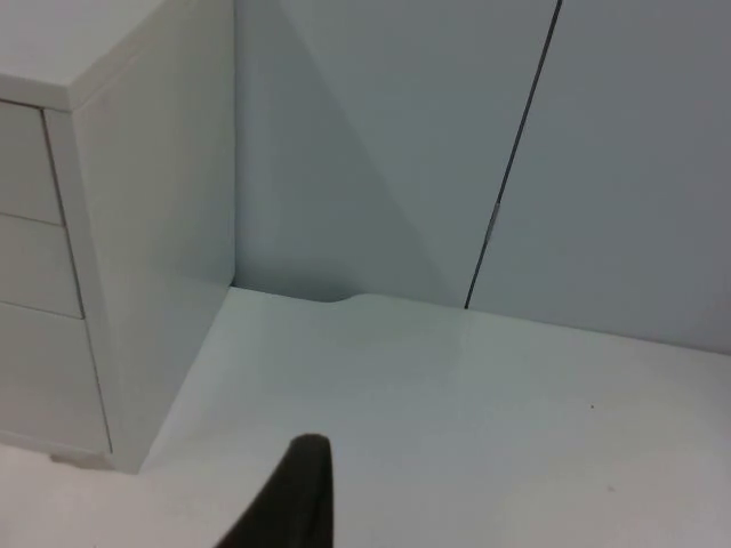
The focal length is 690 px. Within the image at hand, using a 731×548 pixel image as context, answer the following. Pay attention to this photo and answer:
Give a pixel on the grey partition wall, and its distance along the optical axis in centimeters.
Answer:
(480,137), 63.2 centimeters

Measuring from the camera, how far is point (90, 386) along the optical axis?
1.646 ft

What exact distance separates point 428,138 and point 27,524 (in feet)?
1.499

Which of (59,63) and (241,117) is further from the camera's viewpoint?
(241,117)

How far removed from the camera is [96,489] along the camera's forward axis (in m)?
0.556

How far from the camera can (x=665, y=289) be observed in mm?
723

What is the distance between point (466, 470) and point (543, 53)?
1.180ft

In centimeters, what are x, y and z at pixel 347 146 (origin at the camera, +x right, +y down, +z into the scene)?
(-1.5, -13.8, 65.1)

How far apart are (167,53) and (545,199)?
373 millimetres

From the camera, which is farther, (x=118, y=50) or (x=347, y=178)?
(x=347, y=178)

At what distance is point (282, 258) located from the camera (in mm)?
750

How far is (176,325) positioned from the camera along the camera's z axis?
1.947ft

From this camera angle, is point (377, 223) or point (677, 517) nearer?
point (677, 517)

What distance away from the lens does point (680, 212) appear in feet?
2.169

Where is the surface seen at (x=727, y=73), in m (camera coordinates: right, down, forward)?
(0.295, -0.180, 0.571)

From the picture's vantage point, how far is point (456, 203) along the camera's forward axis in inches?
26.77

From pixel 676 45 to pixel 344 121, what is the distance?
0.280 metres

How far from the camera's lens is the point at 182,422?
61.3 centimetres
